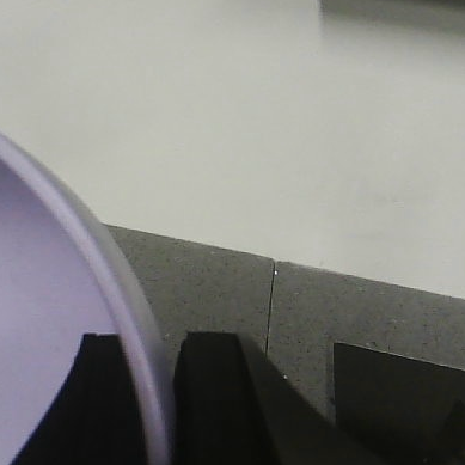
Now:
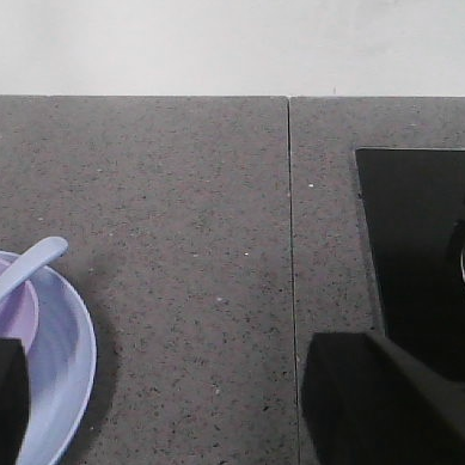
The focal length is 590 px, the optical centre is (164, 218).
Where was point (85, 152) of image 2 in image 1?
hidden
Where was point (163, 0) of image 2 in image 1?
[167, 150]
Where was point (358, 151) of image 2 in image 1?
[336, 344]
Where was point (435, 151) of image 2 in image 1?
[413, 359]
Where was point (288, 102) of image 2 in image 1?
[274, 266]
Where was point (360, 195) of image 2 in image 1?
[332, 400]
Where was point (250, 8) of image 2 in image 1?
[252, 176]
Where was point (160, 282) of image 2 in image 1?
out of view
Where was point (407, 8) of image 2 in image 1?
[404, 208]
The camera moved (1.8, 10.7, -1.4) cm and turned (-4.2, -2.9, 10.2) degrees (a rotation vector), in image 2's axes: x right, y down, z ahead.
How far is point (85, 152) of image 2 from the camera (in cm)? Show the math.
Same point in image 1: hidden, so can't triangulate
Depth by eye ~ 59.7 cm
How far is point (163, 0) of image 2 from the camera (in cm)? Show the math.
Same point in image 1: (167, 150)
Lens distortion: small
Without the rotation = (167, 150) rotated by (4.2, 2.9, -10.2) degrees = (181, 104)
Shift in y = 104 - 0 = 104 px
Pixels from centre = 104 - 218 = -114 px
Depth = (focal length * move down - pixels from centre * move ahead) / shift = (590 * 10.7 - (-114) * (-1.4)) / 104 = (6313 - 159.6) / 104 = 6153.4 / 104 = 59.2 cm
